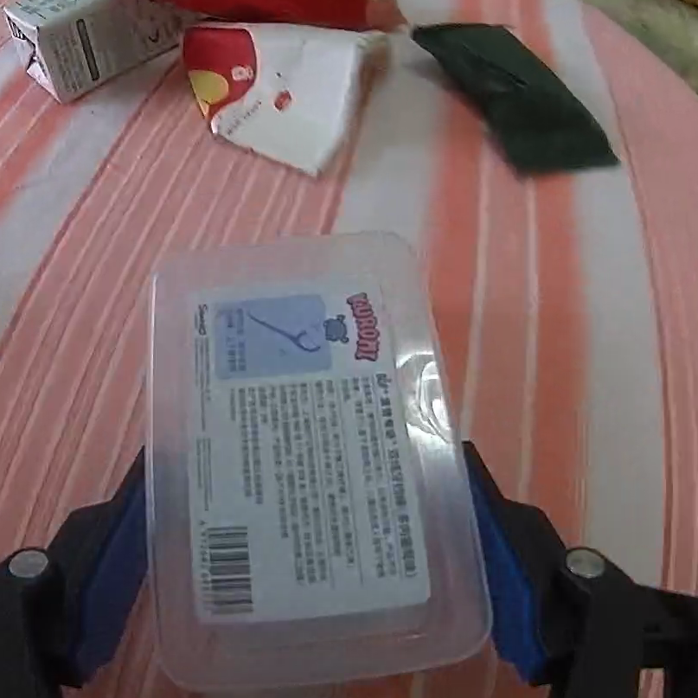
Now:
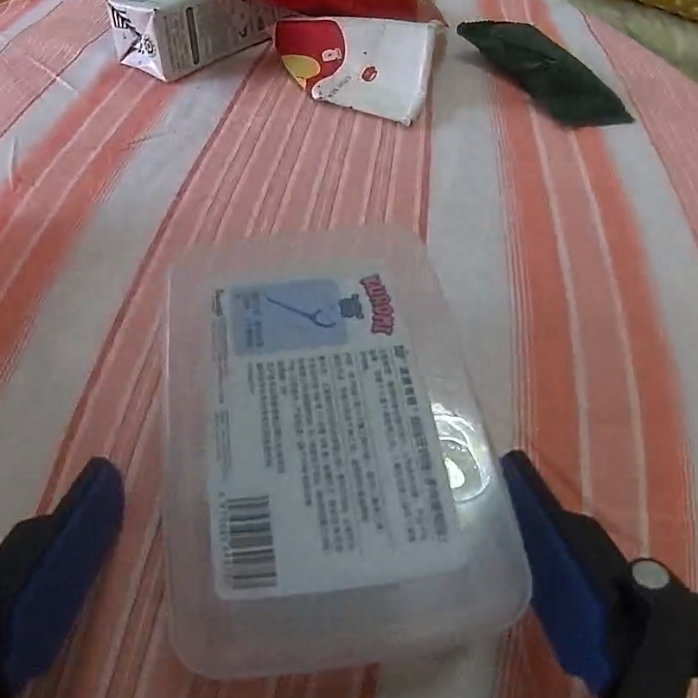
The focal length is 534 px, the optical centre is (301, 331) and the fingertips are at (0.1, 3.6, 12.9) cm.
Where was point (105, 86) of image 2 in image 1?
[5, 104]
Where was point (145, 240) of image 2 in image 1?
out of view
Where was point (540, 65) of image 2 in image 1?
[508, 88]
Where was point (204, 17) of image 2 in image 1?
[100, 28]
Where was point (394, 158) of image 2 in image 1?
[287, 224]
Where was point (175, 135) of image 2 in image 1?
[52, 184]
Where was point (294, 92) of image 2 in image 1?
[193, 123]
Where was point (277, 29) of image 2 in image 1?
[185, 38]
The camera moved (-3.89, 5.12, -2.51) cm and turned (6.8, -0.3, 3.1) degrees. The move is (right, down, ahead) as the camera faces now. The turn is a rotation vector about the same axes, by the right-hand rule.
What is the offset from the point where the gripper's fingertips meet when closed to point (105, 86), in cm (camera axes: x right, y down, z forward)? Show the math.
Same point in image 1: (5, 104)
Lens distortion: large, but it has little effect on this depth
Corrected for the turn = (5, 104) rotated by (-6.8, 0.3, -3.1) degrees = (11, 191)
Shift in y = 191 - 86 = 105 px
Pixels from centre = 191 - 331 = -140 px
Depth = (focal length × move down - pixels from centre × move ahead) / shift = (534 × 5.12 - (-140) × (-2.51)) / 105 = (2734.08 - 351.4) / 105 = 2382.68 / 105 = 22.7 cm
Right of the camera ≈ -9.5 cm
Down from the camera ≈ -11.9 cm
From the fingertips = (right, down, depth) - fingertips = (-9.5, -11.9, 22.7) - (0.1, 3.6, 12.9) = (-9.6, -15.5, 9.8) cm
Between the fingers? no
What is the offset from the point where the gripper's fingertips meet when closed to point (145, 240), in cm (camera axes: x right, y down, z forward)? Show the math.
Same point in image 1: out of view, so can't triangulate
Depth by eye ≈ 16.5 cm
Right of the camera ≈ -5.0 cm
Down from the camera ≈ -2.9 cm
From the fingertips = (right, down, depth) - fingertips = (-5.0, -2.9, 16.5) - (0.1, 3.6, 12.9) = (-5.1, -6.5, 3.6) cm
Between the fingers? no
